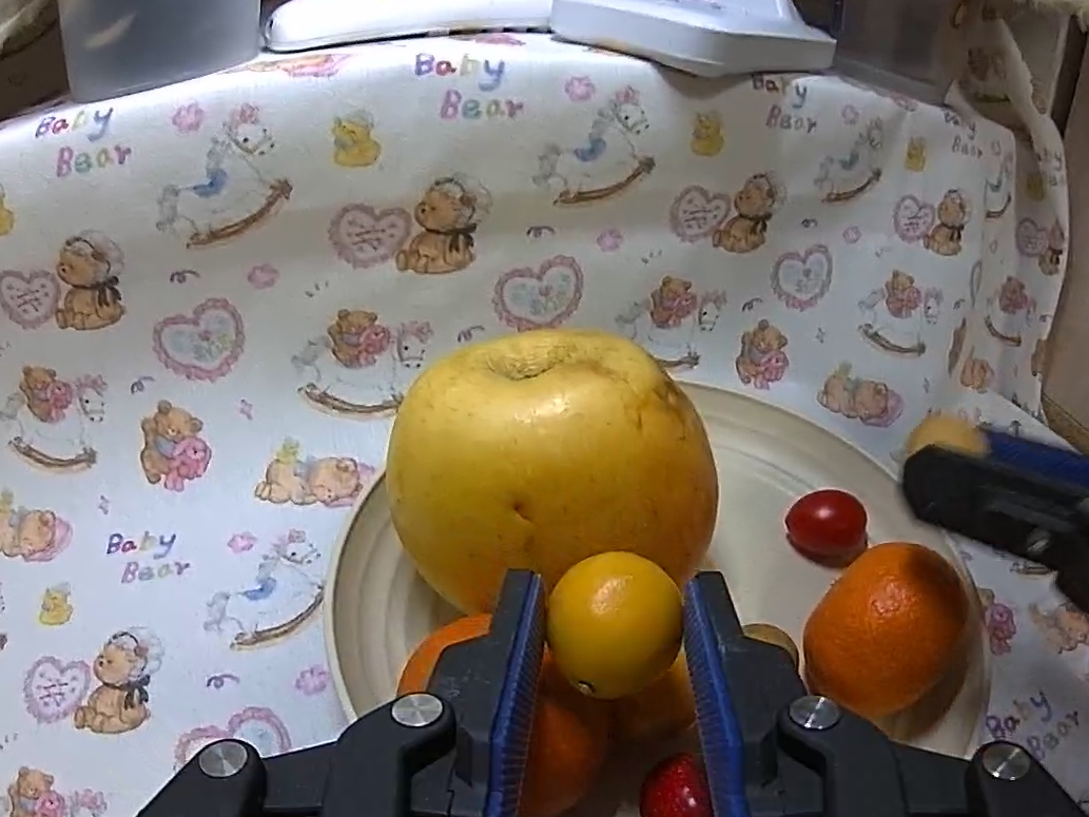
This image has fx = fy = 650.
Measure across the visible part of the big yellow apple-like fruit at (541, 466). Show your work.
Actual size ≈ 8.1 cm
Endpoints: (388, 488), (707, 443)
Size in pixels = sqrt((707 - 388)^2 + (488 - 443)^2) = 322 px
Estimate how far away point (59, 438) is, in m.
0.186
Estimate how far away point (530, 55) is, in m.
0.198
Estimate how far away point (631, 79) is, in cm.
21.2
